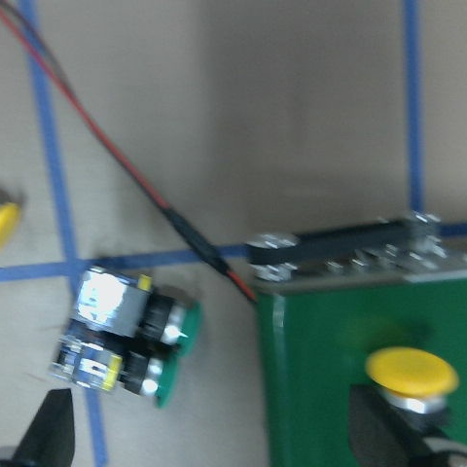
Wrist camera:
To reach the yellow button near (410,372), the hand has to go right.
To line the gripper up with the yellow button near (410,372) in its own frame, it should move 0.111 m right and 0.021 m down.
